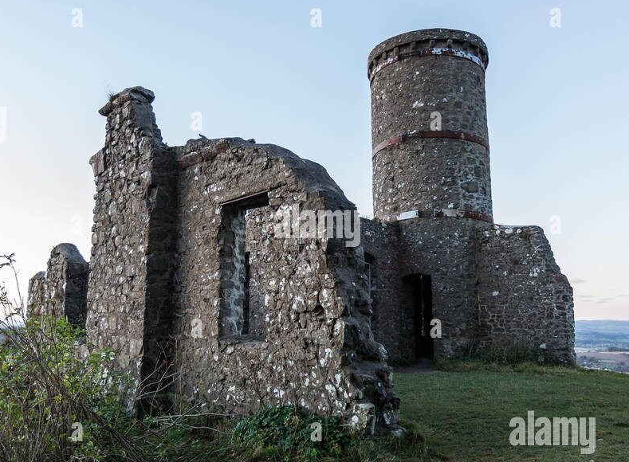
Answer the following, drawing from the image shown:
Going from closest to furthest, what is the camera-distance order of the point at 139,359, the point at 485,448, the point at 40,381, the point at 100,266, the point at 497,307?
1. the point at 40,381
2. the point at 485,448
3. the point at 139,359
4. the point at 100,266
5. the point at 497,307

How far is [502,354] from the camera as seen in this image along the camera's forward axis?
14.5 metres

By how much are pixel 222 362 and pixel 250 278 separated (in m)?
7.41

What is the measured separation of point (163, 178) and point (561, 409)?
7036 millimetres

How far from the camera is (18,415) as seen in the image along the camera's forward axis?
4529mm

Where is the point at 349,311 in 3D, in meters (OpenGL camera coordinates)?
(0.40, -0.91, -6.07)

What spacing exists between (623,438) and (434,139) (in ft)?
37.1

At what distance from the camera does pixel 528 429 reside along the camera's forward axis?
680 cm

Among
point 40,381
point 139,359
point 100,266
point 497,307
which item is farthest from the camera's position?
point 497,307

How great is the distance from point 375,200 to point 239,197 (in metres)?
10.5

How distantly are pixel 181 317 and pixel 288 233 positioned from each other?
89.9 inches

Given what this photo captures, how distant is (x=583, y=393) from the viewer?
31.6 ft

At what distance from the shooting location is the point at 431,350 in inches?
646

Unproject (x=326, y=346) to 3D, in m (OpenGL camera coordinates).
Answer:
(0.14, -1.30, -5.99)

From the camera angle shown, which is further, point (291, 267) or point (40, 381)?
point (291, 267)

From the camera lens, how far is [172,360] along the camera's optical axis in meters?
7.69

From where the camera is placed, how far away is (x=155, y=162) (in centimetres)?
821

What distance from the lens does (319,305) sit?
20.3 ft

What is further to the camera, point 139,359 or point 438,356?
point 438,356

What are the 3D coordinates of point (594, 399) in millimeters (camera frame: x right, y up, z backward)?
(4754, -2866, -8960)

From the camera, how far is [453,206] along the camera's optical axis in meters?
15.8

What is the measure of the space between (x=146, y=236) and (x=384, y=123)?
1088 centimetres

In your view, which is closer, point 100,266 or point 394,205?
point 100,266
